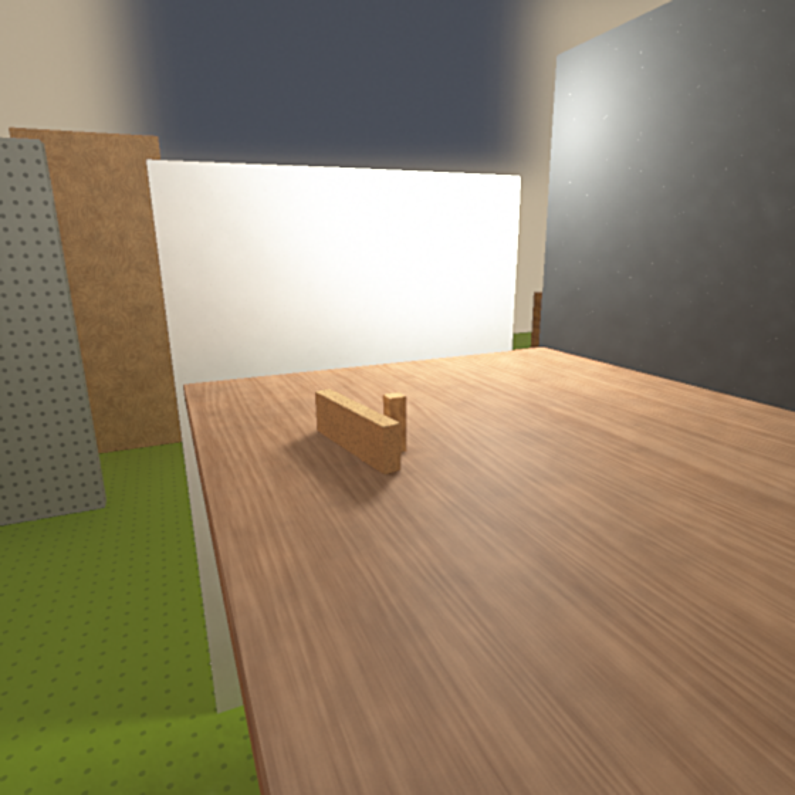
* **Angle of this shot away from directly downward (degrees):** 74
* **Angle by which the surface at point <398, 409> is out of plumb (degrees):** 0
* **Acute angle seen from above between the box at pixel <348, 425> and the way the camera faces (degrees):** 32
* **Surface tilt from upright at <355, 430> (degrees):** 0
